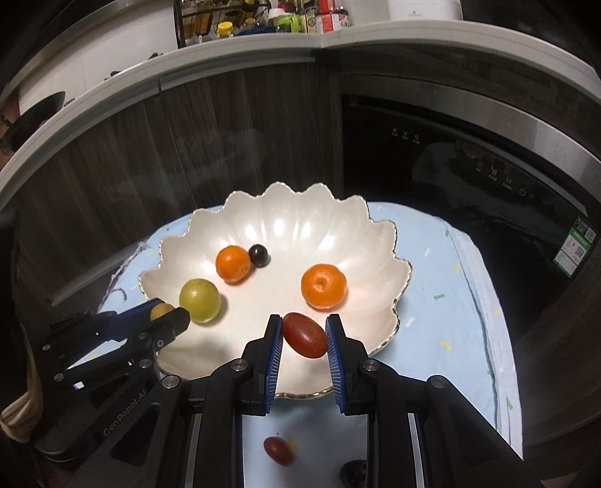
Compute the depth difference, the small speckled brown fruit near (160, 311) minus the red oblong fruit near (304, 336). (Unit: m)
Approximately 0.036 m.
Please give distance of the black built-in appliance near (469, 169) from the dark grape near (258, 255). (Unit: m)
Roughly 0.355 m in a straight line.
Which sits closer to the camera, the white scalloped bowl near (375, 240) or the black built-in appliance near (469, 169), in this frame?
The nearer one is the white scalloped bowl.
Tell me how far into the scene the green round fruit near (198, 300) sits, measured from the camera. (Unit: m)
Roughly 0.217 m.
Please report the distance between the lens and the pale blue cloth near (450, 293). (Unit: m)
0.234 m from the camera.
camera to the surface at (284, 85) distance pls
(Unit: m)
I'd estimate 0.422 m.
